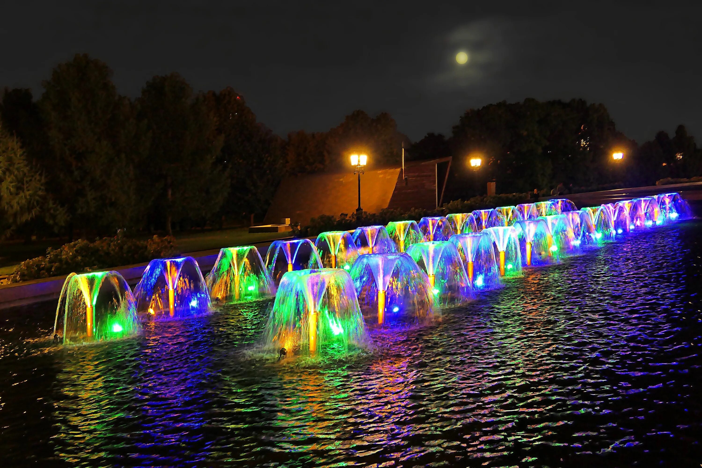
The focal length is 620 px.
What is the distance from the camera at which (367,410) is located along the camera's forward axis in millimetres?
7113

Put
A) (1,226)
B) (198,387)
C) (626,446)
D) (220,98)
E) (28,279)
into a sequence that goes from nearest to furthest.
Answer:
1. (626,446)
2. (198,387)
3. (28,279)
4. (1,226)
5. (220,98)

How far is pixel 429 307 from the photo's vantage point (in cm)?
1261

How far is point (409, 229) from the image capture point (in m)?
29.6

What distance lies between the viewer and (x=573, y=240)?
2450 centimetres

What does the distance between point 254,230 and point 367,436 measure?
36006 mm

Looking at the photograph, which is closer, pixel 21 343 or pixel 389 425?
pixel 389 425

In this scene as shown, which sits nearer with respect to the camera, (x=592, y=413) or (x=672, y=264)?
(x=592, y=413)

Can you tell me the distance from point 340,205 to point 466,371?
37.7 m

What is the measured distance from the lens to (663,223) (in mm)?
31766

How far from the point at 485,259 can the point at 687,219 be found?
67.6ft

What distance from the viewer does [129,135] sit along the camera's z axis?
3594 centimetres

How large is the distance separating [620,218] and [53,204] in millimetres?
30384

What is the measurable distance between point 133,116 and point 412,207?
733 inches

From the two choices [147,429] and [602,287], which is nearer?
[147,429]

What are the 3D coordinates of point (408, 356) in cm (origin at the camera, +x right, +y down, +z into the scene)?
(85, 182, 921)

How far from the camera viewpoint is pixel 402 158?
139 feet

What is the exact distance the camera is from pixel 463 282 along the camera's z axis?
1532 centimetres

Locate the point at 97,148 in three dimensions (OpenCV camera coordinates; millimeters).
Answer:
(-13602, -4618, 33344)

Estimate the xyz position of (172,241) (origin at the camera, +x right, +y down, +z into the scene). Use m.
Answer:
(-6.37, 0.26, 22.09)

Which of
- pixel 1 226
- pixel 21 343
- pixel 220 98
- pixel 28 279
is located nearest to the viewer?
pixel 21 343

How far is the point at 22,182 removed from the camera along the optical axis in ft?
78.9

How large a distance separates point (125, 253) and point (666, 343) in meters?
16.1
